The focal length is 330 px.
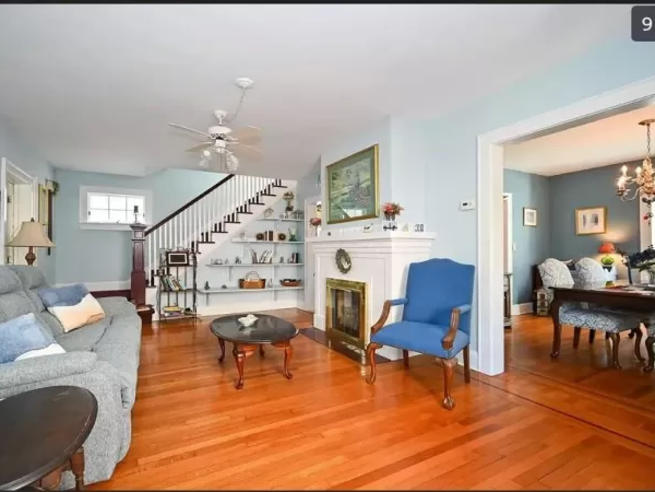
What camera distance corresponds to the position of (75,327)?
8.65 feet

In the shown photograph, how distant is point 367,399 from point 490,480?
1.03 meters

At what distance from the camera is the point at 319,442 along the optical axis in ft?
5.94

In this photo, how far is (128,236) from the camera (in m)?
5.96

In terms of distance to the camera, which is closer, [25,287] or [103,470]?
[103,470]

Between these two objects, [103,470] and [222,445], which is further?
[222,445]

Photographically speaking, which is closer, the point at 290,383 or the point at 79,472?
the point at 79,472

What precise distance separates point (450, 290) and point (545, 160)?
3050 millimetres

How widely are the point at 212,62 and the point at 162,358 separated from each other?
8.77ft

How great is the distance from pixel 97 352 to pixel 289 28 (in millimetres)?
2255

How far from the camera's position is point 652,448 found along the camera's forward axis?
1826 mm

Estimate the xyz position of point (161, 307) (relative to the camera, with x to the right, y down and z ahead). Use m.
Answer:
(-2.59, 0.95, 5.02)

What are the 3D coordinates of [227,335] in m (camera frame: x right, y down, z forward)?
(-0.82, 0.72, 2.68)

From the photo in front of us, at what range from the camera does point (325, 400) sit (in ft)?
7.66

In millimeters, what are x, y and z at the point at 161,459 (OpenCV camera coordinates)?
(-827, 1054, 1604)

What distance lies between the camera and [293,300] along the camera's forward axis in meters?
6.25

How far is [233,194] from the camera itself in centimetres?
600

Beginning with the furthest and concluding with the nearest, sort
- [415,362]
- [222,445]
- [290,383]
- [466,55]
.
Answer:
[415,362]
[290,383]
[466,55]
[222,445]

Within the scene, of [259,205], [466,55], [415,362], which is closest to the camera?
[466,55]

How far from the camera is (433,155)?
340 cm

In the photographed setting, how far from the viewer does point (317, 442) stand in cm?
181

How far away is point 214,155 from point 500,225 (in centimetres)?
336

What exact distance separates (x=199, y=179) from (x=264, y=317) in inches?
175
